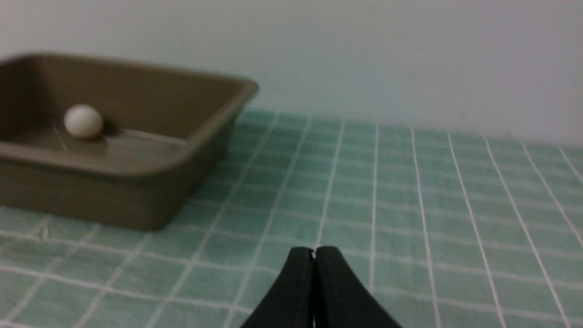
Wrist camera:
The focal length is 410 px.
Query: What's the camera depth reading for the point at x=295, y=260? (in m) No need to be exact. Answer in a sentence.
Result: Along the camera's viewing axis, the point at x=295, y=260 is 0.11m out.
